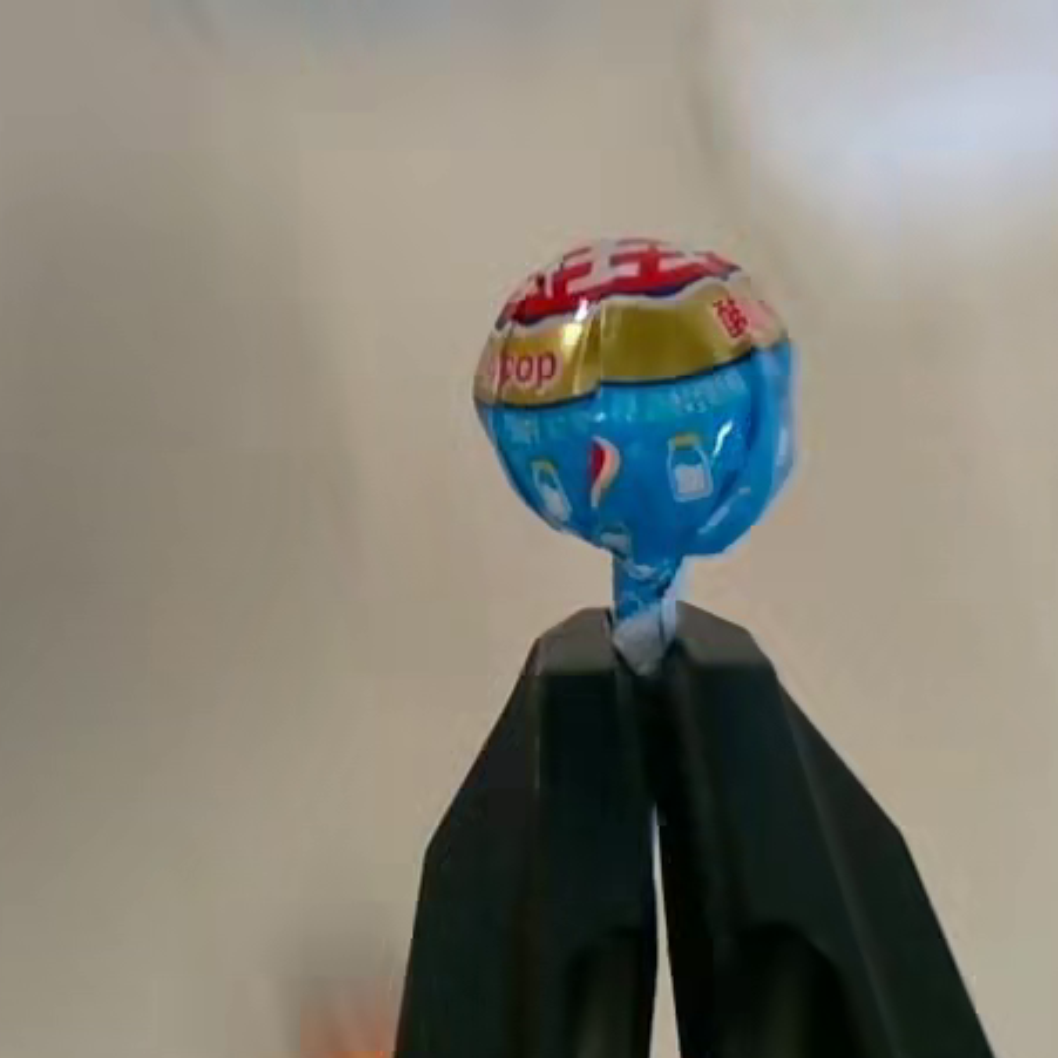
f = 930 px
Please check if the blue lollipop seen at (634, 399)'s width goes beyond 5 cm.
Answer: no
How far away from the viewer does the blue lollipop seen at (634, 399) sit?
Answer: 8.0 cm
